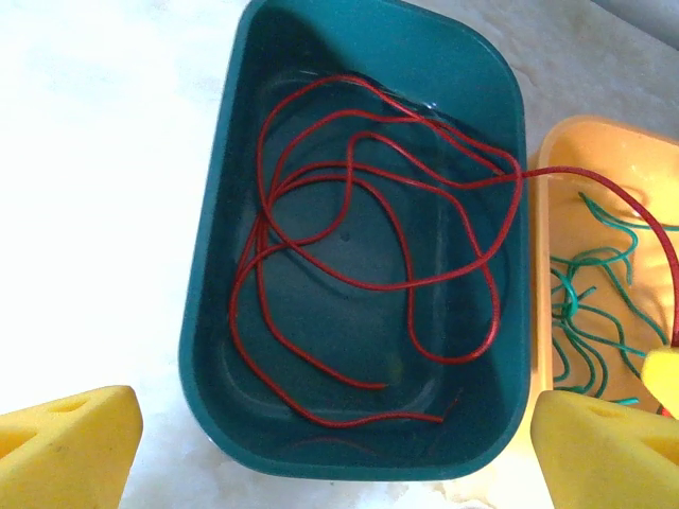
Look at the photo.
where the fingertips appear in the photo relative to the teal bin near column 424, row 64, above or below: below
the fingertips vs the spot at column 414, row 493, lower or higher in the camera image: higher
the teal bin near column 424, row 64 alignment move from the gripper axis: 6 centimeters right, then 7 centimeters up
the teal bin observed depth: 26 centimeters
